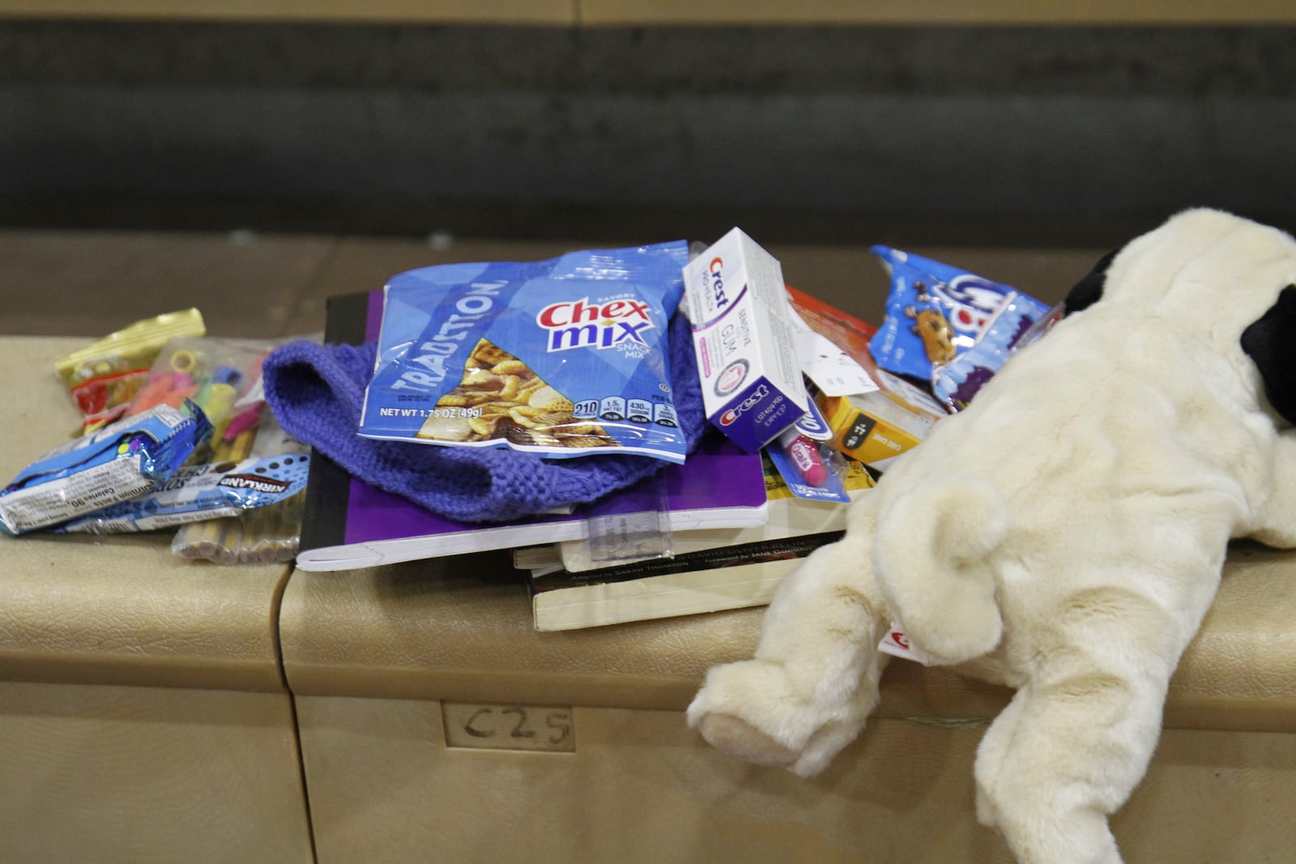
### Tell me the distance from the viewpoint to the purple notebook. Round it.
24 inches or so.

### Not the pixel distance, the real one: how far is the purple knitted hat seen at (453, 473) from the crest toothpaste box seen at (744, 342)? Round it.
I'd say 5 inches.

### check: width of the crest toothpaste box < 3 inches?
yes

